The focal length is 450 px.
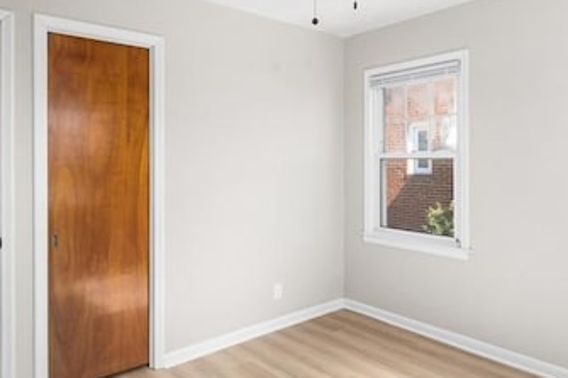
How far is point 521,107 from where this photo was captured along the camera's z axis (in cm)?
299

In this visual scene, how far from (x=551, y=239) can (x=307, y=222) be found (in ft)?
6.12

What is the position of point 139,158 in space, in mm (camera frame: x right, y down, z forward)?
(-960, -210, 3017)

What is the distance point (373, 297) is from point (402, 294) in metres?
0.33

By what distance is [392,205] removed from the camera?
4016 millimetres

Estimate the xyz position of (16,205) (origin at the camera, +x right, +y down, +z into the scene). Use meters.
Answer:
(-1.48, 0.09, 2.52)

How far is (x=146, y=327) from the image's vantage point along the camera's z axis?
123 inches

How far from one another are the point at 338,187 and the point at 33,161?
2.56m

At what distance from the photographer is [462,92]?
130 inches

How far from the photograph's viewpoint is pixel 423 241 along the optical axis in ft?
12.1

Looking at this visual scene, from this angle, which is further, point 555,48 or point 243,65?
point 243,65

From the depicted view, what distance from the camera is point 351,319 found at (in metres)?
4.01

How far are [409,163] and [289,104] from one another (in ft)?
3.74

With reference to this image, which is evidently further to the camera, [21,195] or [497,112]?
[497,112]

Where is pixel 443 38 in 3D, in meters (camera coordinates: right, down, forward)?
(1.21, -1.15, 3.39)

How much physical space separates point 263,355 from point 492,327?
1622 mm

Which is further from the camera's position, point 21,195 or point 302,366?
point 302,366

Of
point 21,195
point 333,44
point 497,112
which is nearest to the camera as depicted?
point 21,195

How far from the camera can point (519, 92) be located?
299 cm

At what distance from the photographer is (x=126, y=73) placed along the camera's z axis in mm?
2922

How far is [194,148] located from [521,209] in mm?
2274

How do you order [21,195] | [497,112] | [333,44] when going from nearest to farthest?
[21,195]
[497,112]
[333,44]

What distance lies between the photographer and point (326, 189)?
4.15 metres
